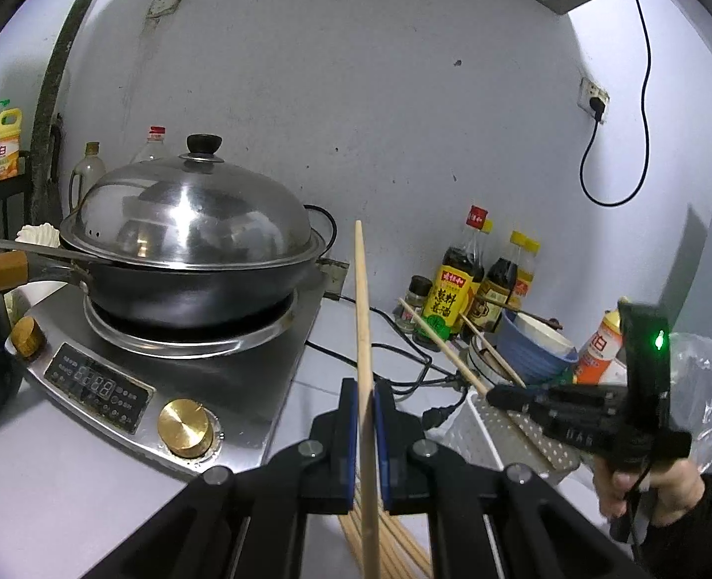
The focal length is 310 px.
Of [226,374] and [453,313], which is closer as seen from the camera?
[226,374]

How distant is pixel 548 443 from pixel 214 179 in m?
0.394

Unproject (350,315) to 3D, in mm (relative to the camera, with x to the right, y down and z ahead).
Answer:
(-10, 49, 576)

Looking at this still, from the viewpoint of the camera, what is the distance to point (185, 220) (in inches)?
8.59

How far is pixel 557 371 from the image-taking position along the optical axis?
39.5 cm

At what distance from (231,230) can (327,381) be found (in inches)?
9.18

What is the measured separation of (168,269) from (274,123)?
434mm

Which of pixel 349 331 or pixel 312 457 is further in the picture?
pixel 349 331

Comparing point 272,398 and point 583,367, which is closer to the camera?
point 272,398

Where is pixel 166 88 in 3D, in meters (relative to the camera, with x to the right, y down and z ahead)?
(-0.404, -0.439, 0.452)

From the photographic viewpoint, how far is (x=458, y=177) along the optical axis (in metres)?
0.536

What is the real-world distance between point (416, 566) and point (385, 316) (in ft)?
1.510

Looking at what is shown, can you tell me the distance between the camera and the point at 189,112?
1.574 ft

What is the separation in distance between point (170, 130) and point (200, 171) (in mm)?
404

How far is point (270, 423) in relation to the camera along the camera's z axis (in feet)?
0.681

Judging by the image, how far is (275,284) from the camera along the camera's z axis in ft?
0.884

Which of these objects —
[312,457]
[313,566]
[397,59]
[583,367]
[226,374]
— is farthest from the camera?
[397,59]

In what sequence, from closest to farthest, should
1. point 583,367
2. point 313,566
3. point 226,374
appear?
point 313,566 < point 226,374 < point 583,367

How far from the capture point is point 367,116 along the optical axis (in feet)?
1.631

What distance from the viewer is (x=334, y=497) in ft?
0.192

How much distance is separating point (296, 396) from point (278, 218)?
206mm

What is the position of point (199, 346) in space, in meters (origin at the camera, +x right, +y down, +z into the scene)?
(-0.141, 0.050, 0.246)

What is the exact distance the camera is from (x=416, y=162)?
1.736 feet
